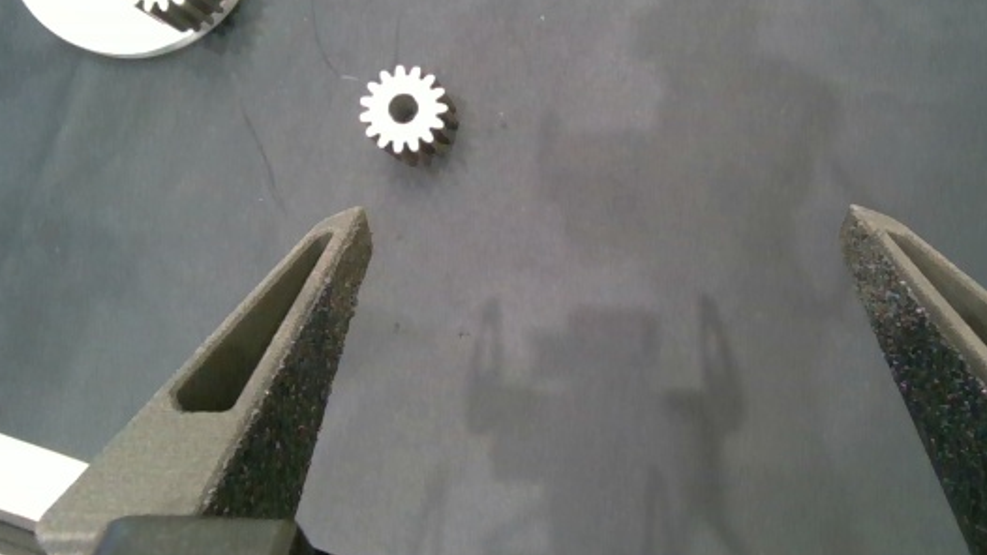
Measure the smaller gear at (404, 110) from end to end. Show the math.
True size: about 4.4 cm
Edge pixels: (383, 72), (429, 154)
Size in pixels = sqrt((429 - 383)^2 + (154 - 72)^2) = 94 px
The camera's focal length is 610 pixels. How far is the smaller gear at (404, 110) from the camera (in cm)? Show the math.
Depth = focal length * true size / size in pixels = 610 * 4.4 / 94 = 28.6 cm
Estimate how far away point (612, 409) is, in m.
0.29
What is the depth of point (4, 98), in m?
0.33
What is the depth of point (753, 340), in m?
0.29
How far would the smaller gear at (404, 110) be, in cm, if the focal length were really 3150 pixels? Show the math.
Depth = focal length * true size / size in pixels = 3150 * 4.4 / 94 = 147.4 cm
